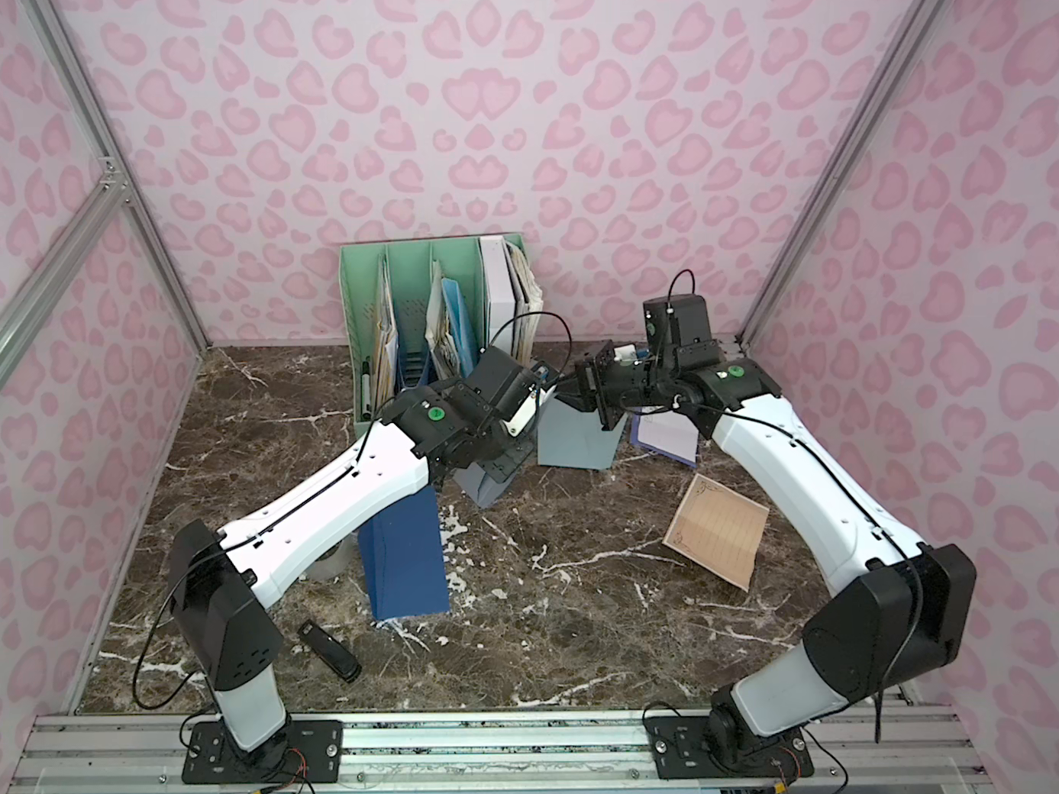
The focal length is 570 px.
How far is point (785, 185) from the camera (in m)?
1.001
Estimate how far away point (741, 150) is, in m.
0.953
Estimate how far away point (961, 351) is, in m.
0.767
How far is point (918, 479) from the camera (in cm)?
84.2
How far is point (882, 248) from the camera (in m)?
0.902
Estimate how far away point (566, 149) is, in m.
0.956
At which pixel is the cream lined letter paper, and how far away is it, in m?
(714, 526), 0.956 m
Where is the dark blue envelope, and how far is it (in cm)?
(404, 561), 92.1 cm
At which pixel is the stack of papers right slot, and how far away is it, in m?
(529, 321), 0.941 m
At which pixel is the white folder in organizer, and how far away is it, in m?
(499, 292), 0.934 m
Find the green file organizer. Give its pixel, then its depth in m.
(423, 311), 0.908 m
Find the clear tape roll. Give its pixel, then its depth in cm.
(343, 559), 89.4 cm
